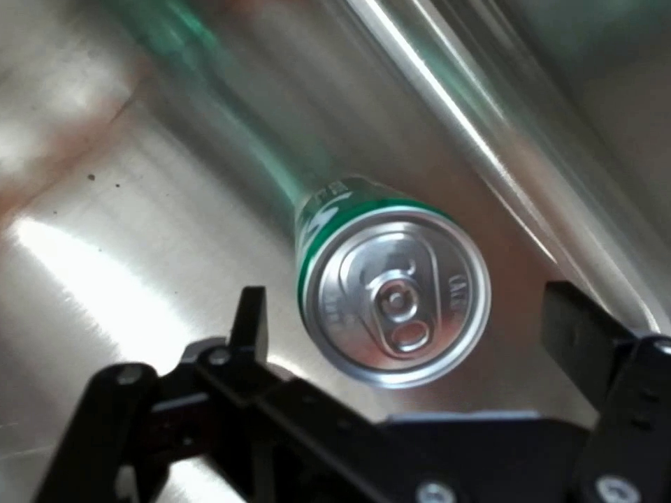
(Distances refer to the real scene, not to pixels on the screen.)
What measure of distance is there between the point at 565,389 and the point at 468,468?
0.19 meters

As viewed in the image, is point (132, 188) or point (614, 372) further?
point (132, 188)

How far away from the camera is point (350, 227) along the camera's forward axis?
138mm

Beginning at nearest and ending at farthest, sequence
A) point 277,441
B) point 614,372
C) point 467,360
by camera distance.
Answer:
point 277,441 → point 614,372 → point 467,360

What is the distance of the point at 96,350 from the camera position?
8.86 inches

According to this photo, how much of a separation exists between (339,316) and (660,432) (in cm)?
7.8

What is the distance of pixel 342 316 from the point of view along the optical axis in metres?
0.14

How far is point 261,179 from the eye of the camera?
221 millimetres

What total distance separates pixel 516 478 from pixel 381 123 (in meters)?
0.17

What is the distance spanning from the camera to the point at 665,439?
8.4 cm

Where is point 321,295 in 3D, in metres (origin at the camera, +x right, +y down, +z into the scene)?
(-0.004, 0.012, 0.141)

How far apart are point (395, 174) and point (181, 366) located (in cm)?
13.9

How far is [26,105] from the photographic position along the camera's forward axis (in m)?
0.20

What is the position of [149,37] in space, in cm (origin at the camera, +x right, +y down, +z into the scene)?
(-7.5, -8.6, 20.3)

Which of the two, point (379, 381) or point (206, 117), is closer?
point (379, 381)

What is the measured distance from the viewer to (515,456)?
88 millimetres

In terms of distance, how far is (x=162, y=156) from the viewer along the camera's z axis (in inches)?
8.42

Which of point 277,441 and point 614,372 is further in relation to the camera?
point 614,372

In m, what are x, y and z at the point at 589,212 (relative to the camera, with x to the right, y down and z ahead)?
(0.114, -0.018, 0.237)

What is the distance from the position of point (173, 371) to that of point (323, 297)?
4.5 centimetres

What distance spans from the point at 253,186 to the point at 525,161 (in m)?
0.12

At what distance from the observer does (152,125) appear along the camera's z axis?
8.30 inches

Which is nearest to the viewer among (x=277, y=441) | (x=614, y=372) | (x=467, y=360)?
(x=277, y=441)
